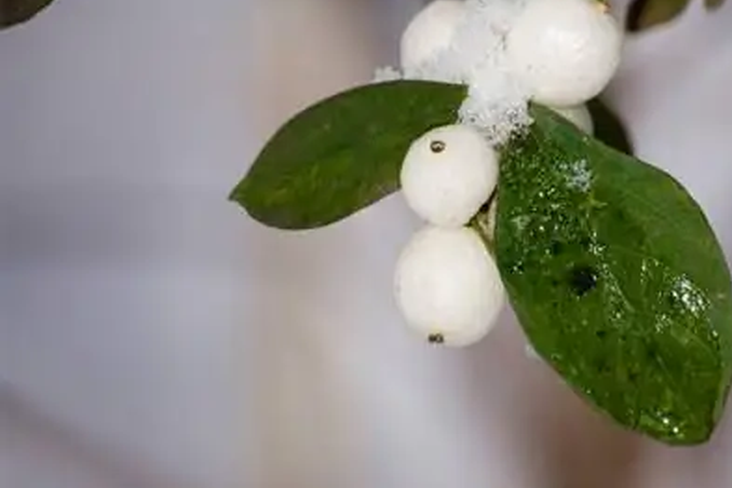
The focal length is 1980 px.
1. What's the depth to the cluster of white berry at (462, 157) in centimeters? A rough figure will do. Digits only.
19
2. What's the depth to the green leaf at (615, 282) in centimeters? A rough figure will do. Digits only.
18
3. What's the depth to the spot at (464, 274) in centimeters? A rough figure will do. Digits only.
19
4. What's the depth to the round white berry at (447, 285) in centimeters? A rough figure will do. Digits only.
19
5. What's the depth to the spot at (356, 123) in centimeters? A rough figure will do. Digits only.
20
6. What's the depth to the spot at (561, 358) in centimeters? A rough figure will do. Digits only.
18
7. Find out if the spot at (578, 338) is farther than 9 centimeters from the camera
True or false?
true
8. If I drew a straight line from the green leaf at (615, 282) to the cluster of white berry at (462, 157), how long would it be in centimeters? A rough figure will do. Digits only.
2
